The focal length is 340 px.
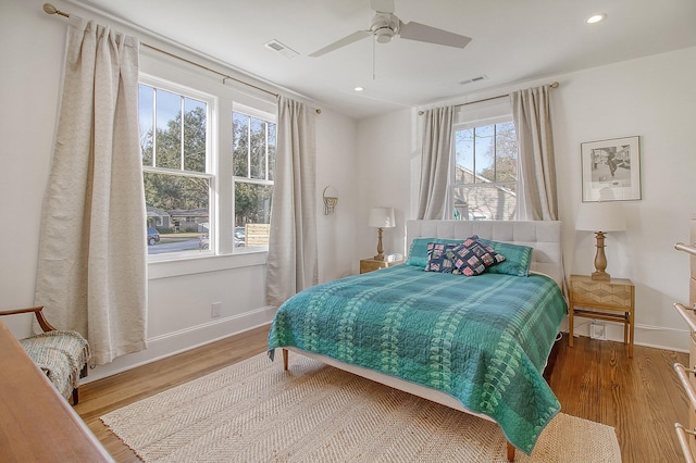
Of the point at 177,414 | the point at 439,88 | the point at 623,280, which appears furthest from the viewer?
the point at 439,88

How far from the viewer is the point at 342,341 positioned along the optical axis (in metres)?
2.26

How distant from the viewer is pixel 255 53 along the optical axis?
317cm

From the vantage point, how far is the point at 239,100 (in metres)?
3.62

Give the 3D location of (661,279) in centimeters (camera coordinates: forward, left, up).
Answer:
(316, -294, -45)

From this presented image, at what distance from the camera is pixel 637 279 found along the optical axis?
3.26 m

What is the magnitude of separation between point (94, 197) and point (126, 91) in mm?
868

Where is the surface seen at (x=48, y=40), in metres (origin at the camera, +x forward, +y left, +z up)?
(2.35, 2.09, 1.33)

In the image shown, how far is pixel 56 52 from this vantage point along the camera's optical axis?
239cm

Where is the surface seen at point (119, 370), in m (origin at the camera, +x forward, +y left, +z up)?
(2.69, 1.82, -1.10)

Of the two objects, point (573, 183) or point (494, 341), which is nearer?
point (494, 341)

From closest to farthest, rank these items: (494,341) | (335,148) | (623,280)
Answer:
(494,341), (623,280), (335,148)

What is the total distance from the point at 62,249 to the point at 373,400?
7.88ft

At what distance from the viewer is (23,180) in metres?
2.27

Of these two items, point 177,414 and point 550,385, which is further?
point 550,385

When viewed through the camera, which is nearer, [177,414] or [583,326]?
[177,414]

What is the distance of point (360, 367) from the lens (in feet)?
7.28

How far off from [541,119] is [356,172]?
253 centimetres

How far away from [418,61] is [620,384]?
10.4ft

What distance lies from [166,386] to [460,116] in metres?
4.17

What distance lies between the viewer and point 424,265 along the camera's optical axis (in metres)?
3.72

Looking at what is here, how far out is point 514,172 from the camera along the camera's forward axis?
156 inches

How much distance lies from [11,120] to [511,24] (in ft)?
11.9
